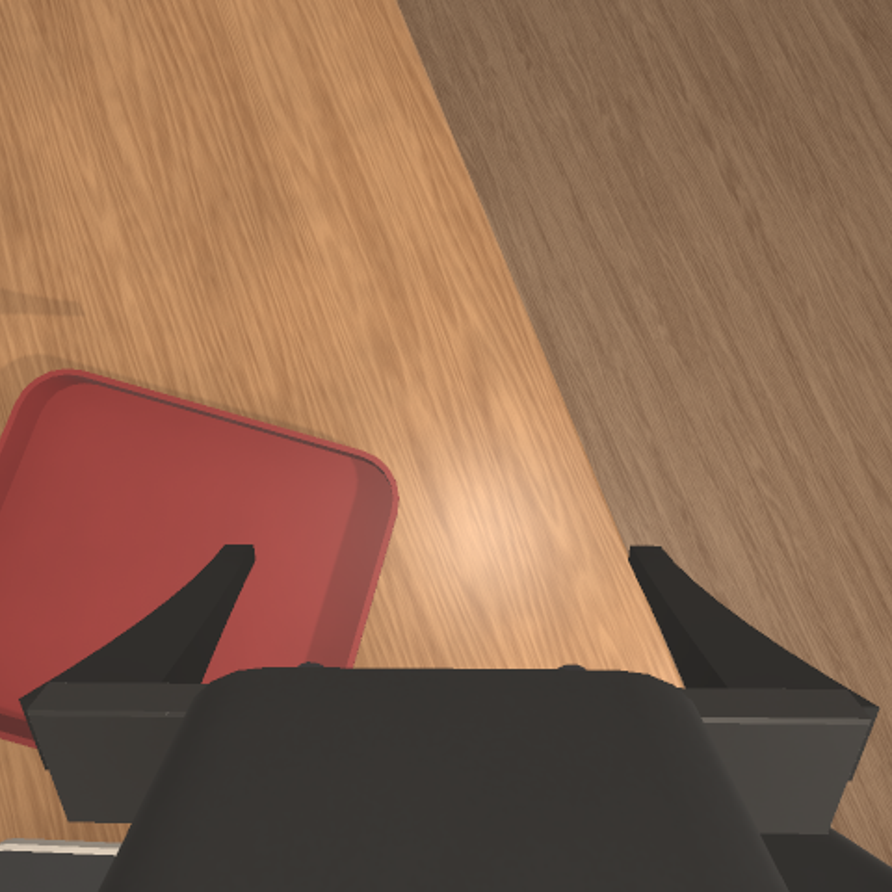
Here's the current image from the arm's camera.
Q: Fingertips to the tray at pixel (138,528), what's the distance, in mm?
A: Around 213 mm.
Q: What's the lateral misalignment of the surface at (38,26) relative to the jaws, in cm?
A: Left 23.3 cm.
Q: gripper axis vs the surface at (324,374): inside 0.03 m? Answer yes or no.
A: No.
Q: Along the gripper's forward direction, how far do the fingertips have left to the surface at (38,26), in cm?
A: Around 28.3 cm.
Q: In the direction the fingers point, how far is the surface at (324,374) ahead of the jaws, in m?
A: Around 0.184 m.
